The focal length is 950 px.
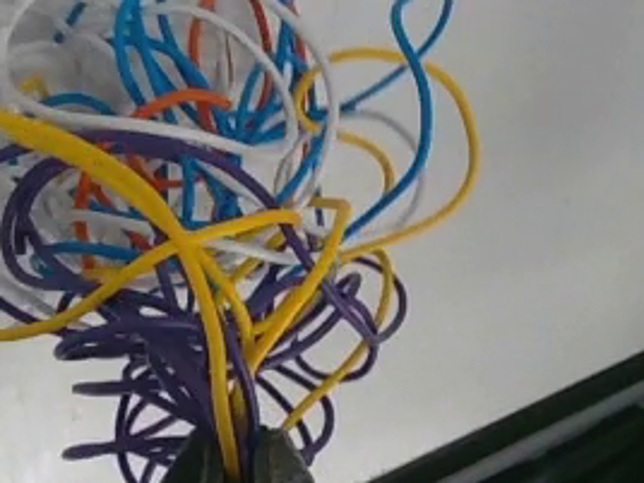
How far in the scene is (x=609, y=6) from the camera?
11.82 inches

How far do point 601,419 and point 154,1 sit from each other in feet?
0.962

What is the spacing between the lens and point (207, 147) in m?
0.161

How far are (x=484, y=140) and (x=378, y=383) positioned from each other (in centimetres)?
8.1

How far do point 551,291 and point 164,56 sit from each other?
0.633ft

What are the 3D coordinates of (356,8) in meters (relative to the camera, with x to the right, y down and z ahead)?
(0.007, -0.055, 0.237)

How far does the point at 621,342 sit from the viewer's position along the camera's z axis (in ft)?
1.282

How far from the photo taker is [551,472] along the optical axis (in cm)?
38.8

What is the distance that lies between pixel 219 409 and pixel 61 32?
0.092 meters

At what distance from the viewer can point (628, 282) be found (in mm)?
375

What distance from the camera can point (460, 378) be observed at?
32.7 cm

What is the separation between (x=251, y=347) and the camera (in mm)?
143

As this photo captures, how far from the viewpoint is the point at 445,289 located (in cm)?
30.1

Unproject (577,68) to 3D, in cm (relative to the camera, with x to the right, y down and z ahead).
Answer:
(7.7, -5.2, 30.2)

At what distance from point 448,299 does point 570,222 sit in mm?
58

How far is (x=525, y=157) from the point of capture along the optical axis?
0.302 meters

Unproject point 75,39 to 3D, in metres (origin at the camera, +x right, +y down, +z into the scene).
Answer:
(-0.050, -0.040, 0.189)
